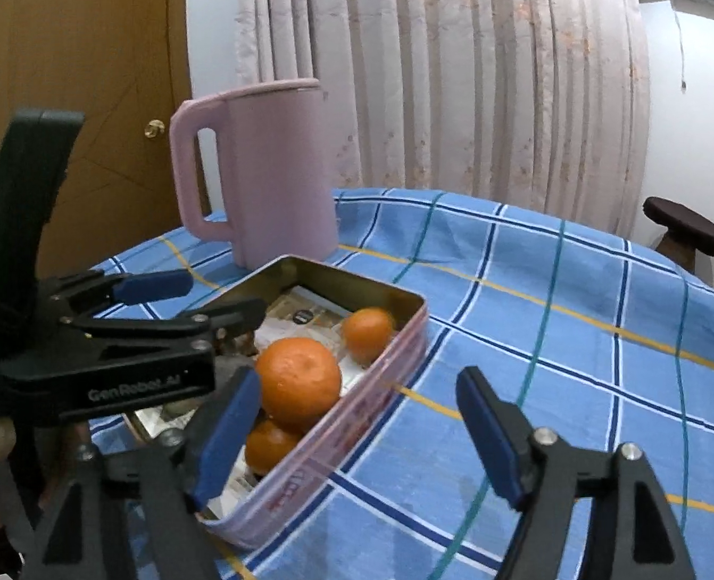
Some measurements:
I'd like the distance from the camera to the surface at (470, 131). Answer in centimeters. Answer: 103.9 centimeters
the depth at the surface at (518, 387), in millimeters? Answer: 206 millimeters
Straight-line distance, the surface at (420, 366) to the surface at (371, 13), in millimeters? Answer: 1036 millimeters
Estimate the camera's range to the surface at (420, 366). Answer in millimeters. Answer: 236 millimeters
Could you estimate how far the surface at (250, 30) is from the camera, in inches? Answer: 24.8 inches
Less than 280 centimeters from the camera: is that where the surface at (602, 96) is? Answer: yes
